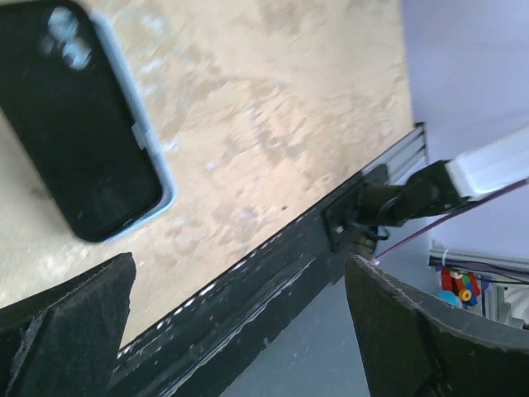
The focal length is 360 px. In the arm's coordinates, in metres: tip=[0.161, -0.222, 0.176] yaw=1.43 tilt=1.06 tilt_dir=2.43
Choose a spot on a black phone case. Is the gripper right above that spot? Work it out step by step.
Black phone case: pixel (1, 31)
Going straight down, the gripper lands at: (102, 232)
Error right in the picture ≈ -0.060 m
Error up in the picture ≈ 0.119 m
Picture right, in the arm's axes = (cos(yaw), sin(yaw)) = (cos(1.43), sin(1.43)) = (0.140, 0.990)
Picture up, in the arm's axes = (-sin(yaw), cos(yaw)) = (-0.990, 0.140)
Move = error right * picture right + error up * picture up = -0.060 * (0.140, 0.990) + 0.119 * (-0.990, 0.140) = (-0.126, -0.043) m
Goal = tip + move = (0.161, -0.222) + (-0.126, -0.043) = (0.035, -0.265) m
Distance to move = sqrt((-0.126)^2 + (-0.043)^2) = 0.133 m
Lined up (within 0.02 m)? 0.133 >= 0.02, so no
